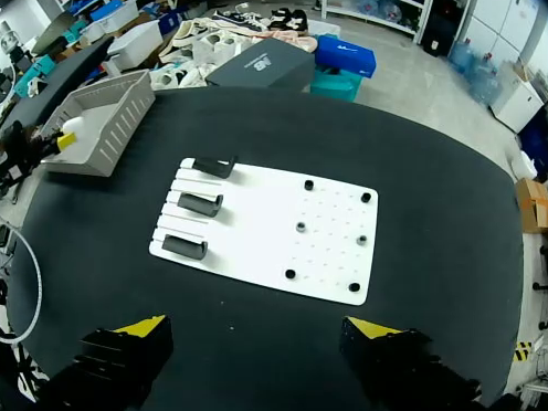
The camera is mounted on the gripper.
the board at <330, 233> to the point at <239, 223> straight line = 0.119 m
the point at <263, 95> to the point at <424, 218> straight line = 0.352 m
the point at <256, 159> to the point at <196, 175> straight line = 0.095 m
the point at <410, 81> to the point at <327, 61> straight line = 1.093 m
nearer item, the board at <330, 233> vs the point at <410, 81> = The board at <330, 233>
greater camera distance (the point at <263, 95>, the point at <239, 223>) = The point at <263, 95>
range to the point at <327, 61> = 1.067 m
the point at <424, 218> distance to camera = 0.299 m
